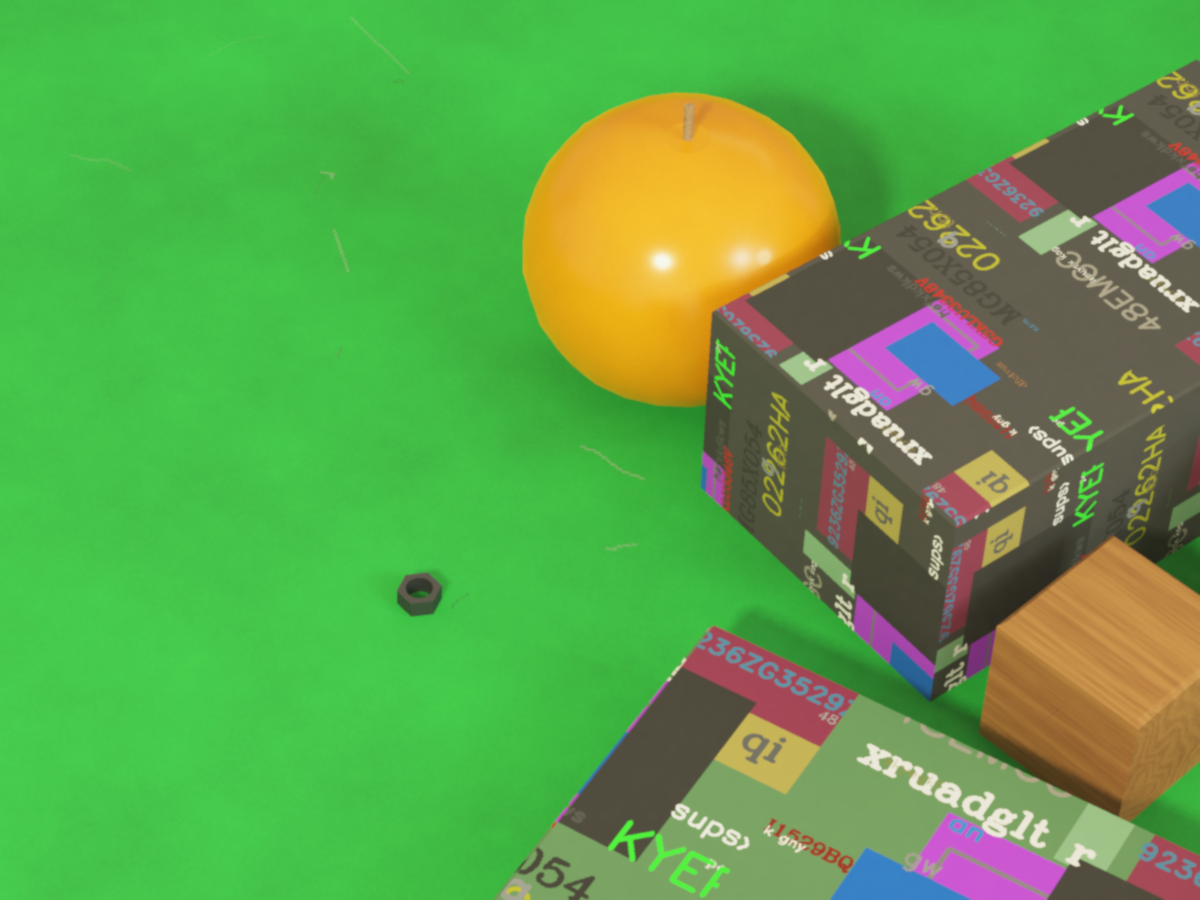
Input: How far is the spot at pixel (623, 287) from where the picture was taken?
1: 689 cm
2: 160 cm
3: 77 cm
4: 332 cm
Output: 3
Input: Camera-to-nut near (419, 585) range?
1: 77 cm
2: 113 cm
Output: 1
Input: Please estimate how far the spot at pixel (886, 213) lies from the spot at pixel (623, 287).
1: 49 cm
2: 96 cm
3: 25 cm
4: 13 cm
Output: 4
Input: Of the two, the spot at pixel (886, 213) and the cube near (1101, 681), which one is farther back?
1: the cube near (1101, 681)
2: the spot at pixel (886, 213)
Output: 2
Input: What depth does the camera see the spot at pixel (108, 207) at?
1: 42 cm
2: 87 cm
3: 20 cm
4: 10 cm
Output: 2
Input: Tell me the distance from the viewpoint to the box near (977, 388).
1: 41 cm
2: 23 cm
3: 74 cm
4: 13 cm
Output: 3
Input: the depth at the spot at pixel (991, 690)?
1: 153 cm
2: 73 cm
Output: 2
